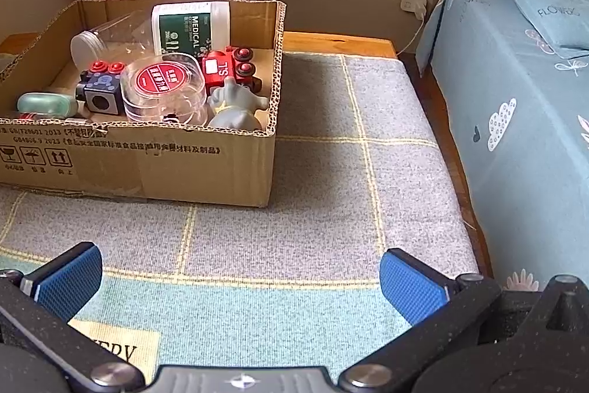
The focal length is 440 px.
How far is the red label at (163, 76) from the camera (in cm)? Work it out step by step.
True size: about 4.7 cm
Opposite edges: (135, 84), (186, 71)
Size in pixels = sqrt((186 - 135)^2 + (84 - 71)^2) = 53 px
Distance from the camera = focal length * true size / size in pixels = 440 * 4.7 / 53 = 39.0 cm
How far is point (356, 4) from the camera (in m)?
1.440
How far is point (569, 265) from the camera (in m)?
0.523
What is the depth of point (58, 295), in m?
0.101
